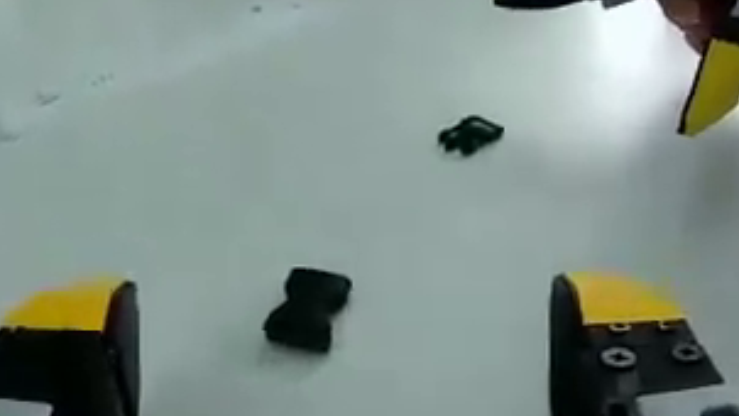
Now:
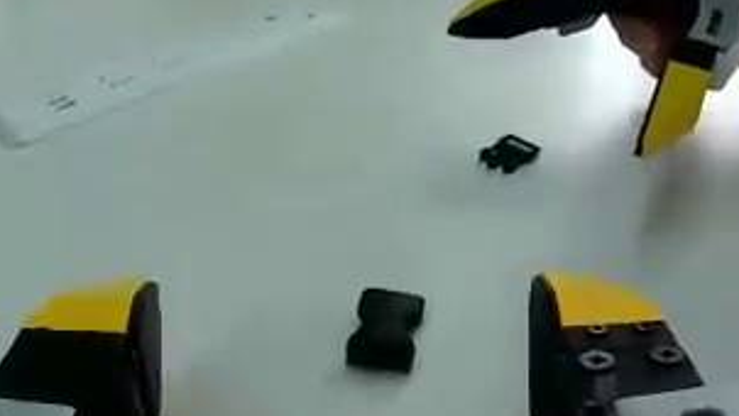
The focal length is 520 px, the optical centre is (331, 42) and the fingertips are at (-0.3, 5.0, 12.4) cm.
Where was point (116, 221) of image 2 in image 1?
[96, 216]
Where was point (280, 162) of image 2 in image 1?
[259, 152]
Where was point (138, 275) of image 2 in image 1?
[116, 274]
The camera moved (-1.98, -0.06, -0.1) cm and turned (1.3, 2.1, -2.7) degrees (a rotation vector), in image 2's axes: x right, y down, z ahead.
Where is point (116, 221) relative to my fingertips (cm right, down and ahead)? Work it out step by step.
Same point in image 1: (96, 216)
Lens distortion: too large to triangulate
Estimated depth ≈ 17.2 cm
Right of the camera ≈ -8.0 cm
Down from the camera ≈ 6.6 cm
Offset = (right, down, depth) - fingertips = (-8.0, 6.6, 17.2) - (-0.3, 5.0, 12.4) = (-7.7, 1.6, 4.8) cm
Between the fingers? no
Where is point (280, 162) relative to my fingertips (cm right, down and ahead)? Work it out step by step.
Same point in image 1: (259, 152)
Lens distortion: small
Without the rotation = (259, 152) rotated by (-1.3, -2.1, 2.7) degrees = (234, 161)
Disparity in x = 234 - 280 = -46 px
Pixels from centre = 234 - 331 = -97 px
Depth = (focal length × move right - pixels from centre × move ahead) / disparity = (520 × (-1.98) - (-97) × (-0.1)) / (-46) = (-1029.6 - 9.7) / (-46) = -1039.3 / (-46) = 22.6 cm
Right of the camera ≈ -2.3 cm
Down from the camera ≈ 5.4 cm
Offset = (right, down, depth) - fingertips = (-2.3, 5.4, 22.6) - (-0.3, 5.0, 12.4) = (-2.0, 0.4, 10.2) cm
Between the fingers? no
